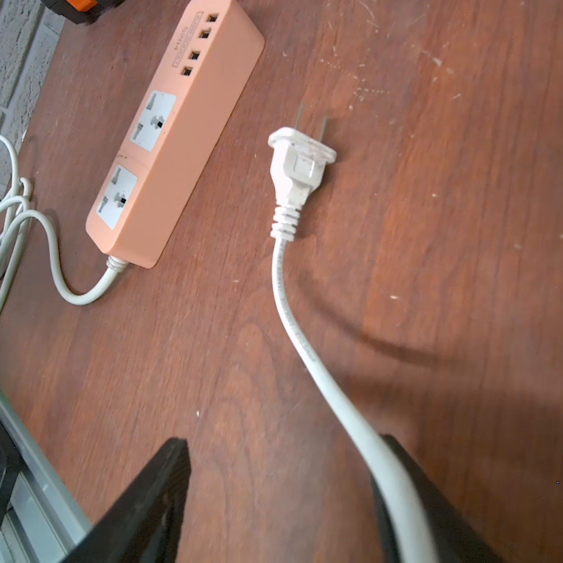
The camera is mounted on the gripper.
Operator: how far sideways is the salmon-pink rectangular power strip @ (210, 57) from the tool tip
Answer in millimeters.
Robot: left: 42
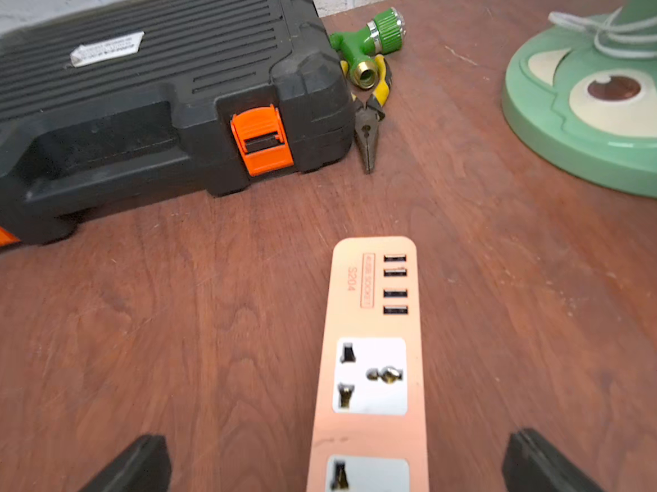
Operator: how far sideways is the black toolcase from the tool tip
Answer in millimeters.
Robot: left: 220
